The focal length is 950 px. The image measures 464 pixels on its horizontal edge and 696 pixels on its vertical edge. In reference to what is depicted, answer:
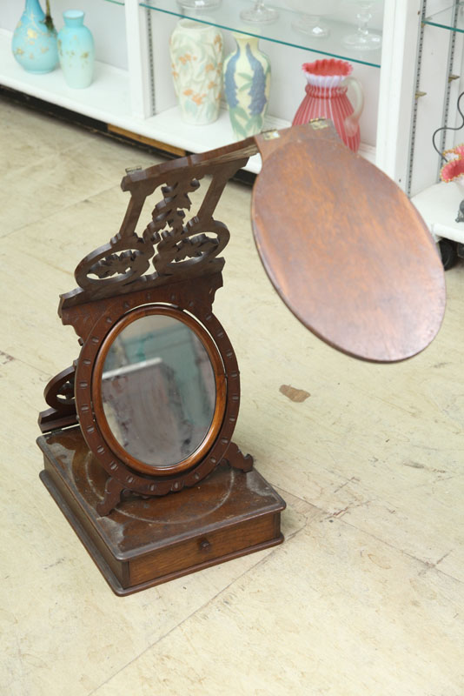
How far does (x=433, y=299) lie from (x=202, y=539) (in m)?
0.66

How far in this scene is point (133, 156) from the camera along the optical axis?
3219 millimetres

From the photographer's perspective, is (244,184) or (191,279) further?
(244,184)

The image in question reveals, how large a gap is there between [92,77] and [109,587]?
221 cm

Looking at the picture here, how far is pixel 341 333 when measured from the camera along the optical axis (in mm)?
1096

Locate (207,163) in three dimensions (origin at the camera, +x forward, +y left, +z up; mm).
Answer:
(1378, 36, 266)

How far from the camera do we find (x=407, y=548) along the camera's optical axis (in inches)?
67.0

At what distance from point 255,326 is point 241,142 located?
1052mm

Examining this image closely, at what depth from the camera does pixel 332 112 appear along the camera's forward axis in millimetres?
2617

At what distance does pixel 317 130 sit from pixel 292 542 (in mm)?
776

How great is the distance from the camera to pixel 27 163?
3.17 meters

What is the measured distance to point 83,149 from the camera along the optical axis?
129 inches

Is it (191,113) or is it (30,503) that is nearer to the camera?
(30,503)

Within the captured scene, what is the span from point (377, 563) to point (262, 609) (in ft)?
0.75

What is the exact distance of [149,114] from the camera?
309cm

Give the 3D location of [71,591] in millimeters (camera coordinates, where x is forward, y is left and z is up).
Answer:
(1627, 273, -414)

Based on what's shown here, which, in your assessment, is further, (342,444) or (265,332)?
(265,332)

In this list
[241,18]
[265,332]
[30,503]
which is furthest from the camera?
[241,18]

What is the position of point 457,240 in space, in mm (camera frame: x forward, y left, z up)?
(2424, -572, 272)

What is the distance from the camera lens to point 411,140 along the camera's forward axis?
8.24 ft

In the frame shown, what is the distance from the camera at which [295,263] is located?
3.71 ft

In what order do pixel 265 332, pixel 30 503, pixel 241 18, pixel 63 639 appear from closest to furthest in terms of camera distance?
1. pixel 63 639
2. pixel 30 503
3. pixel 265 332
4. pixel 241 18

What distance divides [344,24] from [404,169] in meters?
0.46
